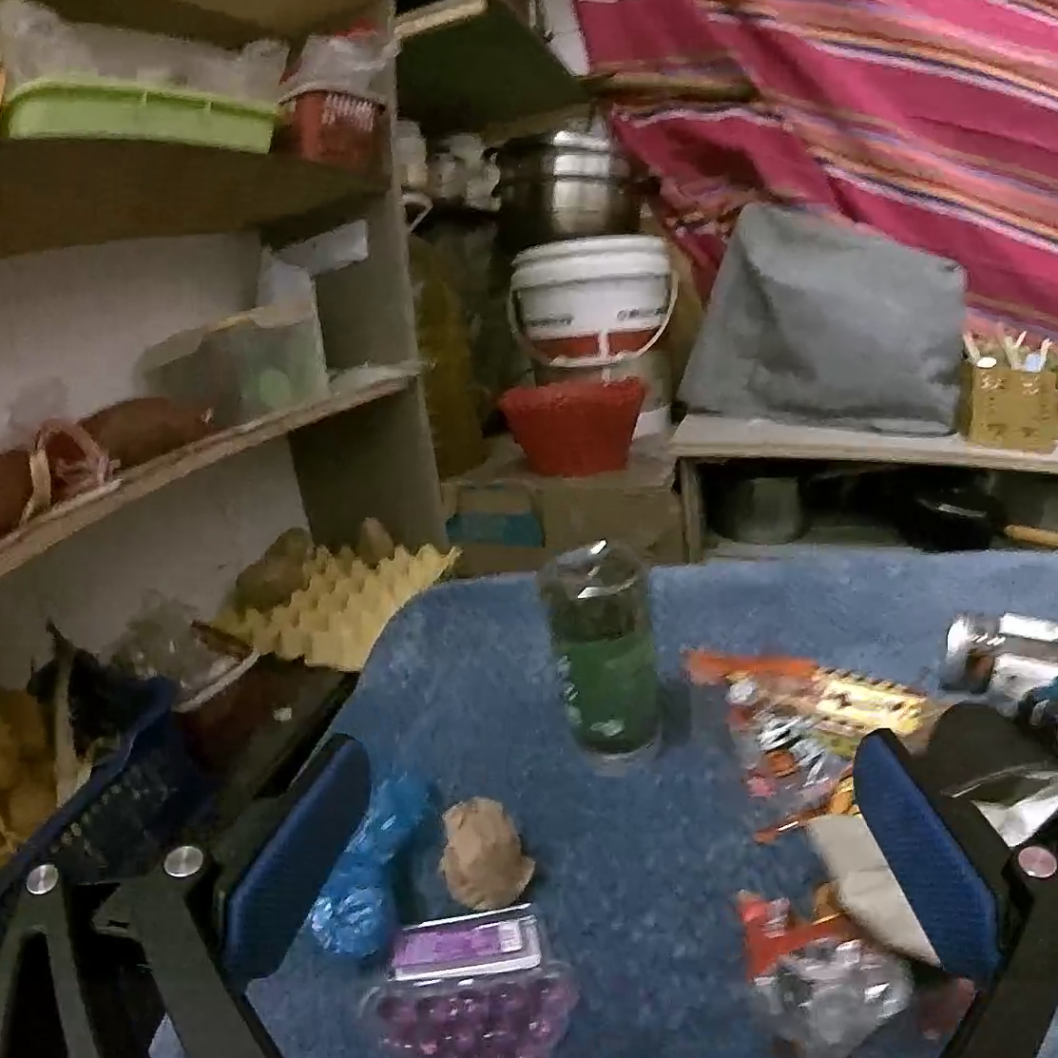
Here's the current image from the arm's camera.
Where in the image do you see the crumpled brown paper, and how far from the camera (in mm)?
column 481, row 859, 236 millimeters
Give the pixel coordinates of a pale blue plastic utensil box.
No pale blue plastic utensil box in view, so I can't say.
How broad is the green bottle? Answer in a sentence.
From the image, the width of the green bottle is estimated at 53 millimeters.
Find a silver foil wrapper and give the pixel.
column 828, row 988
Point to the blue wrapper.
column 367, row 874
